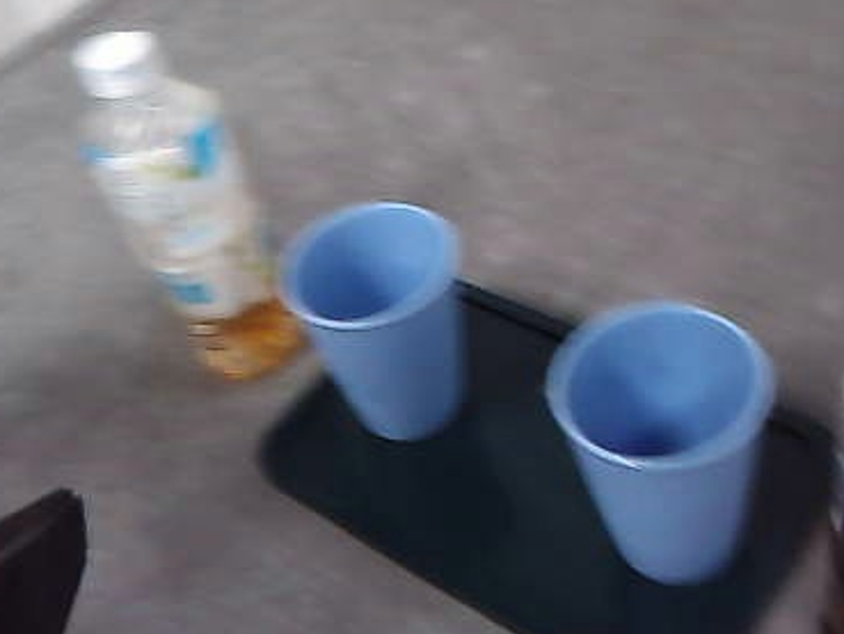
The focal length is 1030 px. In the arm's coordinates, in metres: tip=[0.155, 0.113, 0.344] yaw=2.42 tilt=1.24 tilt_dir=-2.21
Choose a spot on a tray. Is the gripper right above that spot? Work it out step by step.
Tray: pixel (481, 509)
Where the gripper would land: below the image
Offset right in the image ≈ -0.059 m
Offset up in the image ≈ 0.228 m
Image right, in the arm's axes = (cos(yaw), sin(yaw)) = (cos(2.42), sin(2.42)) = (-0.751, 0.661)
Image up, in the arm's axes = (-sin(yaw), cos(yaw)) = (-0.661, -0.751)
Move = offset right × image right + offset up × image up = -0.059 × (-0.751, 0.661) + 0.228 × (-0.661, -0.751) = (-0.106, -0.210) m
Target = tip + move = (0.155, 0.113) + (-0.106, -0.210) = (0.049, -0.097) m
Distance to move = √((-0.106)² + (-0.210)²) = 0.235 m
Lined up (within 0.02 m)? 0.235 ≥ 0.02, so no
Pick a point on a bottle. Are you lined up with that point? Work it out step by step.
Bottle: pixel (161, 154)
Where the gripper would land: below the image
Offset right in the image ≈ -0.174 m
Offset up in the image ≈ 0.321 m
Image right, in the arm's axes = (cos(yaw), sin(yaw)) = (cos(2.42), sin(2.42)) = (-0.751, 0.661)
Image up, in the arm's axes = (-sin(yaw), cos(yaw)) = (-0.661, -0.751)
Move = offset right × image right + offset up × image up = -0.174 × (-0.751, 0.661) + 0.321 × (-0.661, -0.751) = (-0.082, -0.356) m
Target = tip + move = (0.155, 0.113) + (-0.082, -0.356) = (0.073, -0.243) m
Distance to move = √((-0.082)² + (-0.356)²) = 0.365 m
Lined up (within 0.02 m)? 0.365 ≥ 0.02, so no
